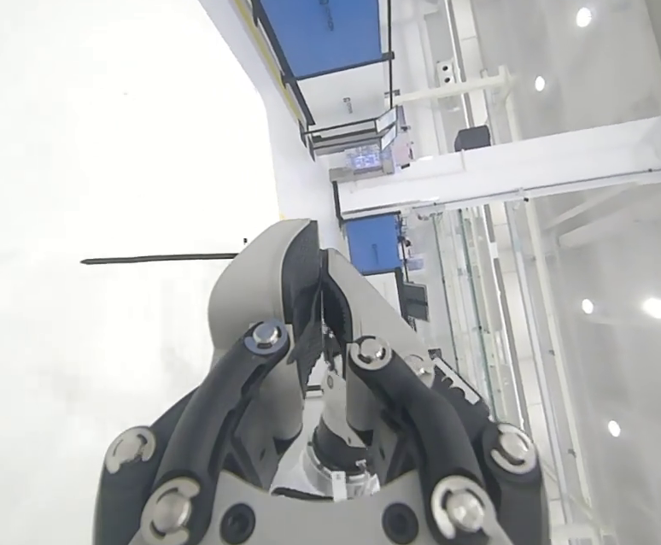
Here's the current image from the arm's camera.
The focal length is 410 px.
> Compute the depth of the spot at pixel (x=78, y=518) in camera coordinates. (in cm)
Roughly 23.7cm from the viewpoint.
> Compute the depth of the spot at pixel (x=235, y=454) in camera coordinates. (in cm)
Roughly 7.9cm from the viewpoint.
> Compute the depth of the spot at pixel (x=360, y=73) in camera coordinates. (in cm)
Roughly 344.5cm from the viewpoint.
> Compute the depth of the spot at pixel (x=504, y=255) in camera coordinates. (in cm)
Roughly 474.7cm from the viewpoint.
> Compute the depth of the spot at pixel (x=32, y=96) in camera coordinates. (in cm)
Roughly 23.1cm from the viewpoint.
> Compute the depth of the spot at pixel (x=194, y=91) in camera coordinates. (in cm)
Roughly 46.9cm from the viewpoint.
